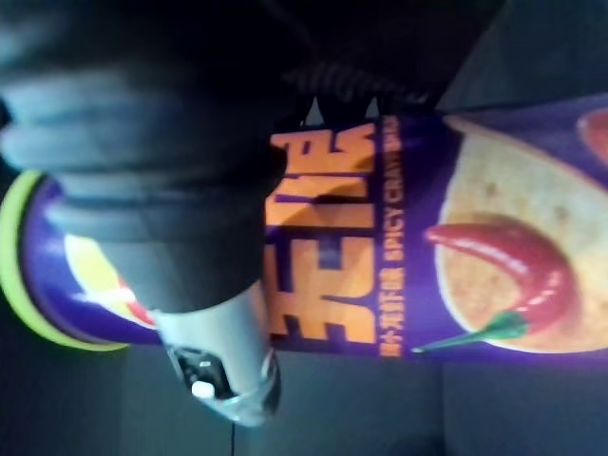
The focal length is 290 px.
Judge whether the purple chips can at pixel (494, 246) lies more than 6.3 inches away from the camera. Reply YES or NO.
NO
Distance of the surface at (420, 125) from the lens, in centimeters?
7.4 centimeters
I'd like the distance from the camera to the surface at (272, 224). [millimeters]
79 millimeters
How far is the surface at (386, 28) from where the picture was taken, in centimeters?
7.2 centimeters
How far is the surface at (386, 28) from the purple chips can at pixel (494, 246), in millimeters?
59 millimeters
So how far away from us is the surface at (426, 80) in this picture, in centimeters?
8.4 centimeters
